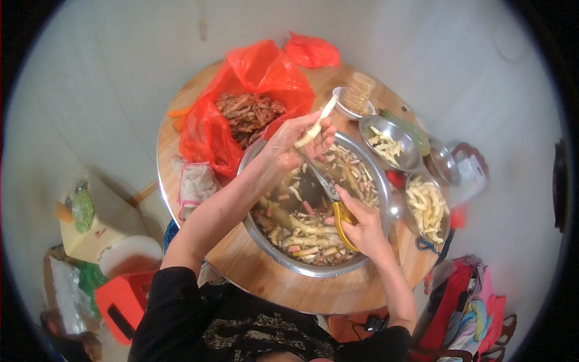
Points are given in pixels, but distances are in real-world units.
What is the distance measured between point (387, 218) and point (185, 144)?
1.821ft

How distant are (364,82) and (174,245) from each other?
72.6 centimetres

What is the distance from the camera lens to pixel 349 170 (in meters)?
0.454

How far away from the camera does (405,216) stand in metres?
0.526

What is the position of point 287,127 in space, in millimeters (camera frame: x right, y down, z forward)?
(7, -95, 300)

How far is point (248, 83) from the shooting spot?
29.8 cm

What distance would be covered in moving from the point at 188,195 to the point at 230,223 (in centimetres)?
16.6

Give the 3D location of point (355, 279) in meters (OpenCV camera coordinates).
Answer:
(0.190, 0.247, 0.417)

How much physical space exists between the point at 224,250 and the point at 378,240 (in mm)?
330

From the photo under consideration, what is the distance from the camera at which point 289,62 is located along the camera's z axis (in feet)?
1.105

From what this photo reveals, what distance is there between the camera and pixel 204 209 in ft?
0.952

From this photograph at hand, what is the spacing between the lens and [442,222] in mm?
511

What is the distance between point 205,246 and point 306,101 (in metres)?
0.375

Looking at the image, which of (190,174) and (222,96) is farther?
(222,96)

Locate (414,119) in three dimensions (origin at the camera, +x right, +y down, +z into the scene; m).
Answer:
(0.764, -0.379, 0.837)

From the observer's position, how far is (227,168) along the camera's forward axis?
0.419m

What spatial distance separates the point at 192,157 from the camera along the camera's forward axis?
0.444 meters

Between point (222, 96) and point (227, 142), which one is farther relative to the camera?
point (222, 96)

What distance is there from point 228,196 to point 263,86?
205 millimetres

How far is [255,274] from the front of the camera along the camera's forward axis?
1.265 ft
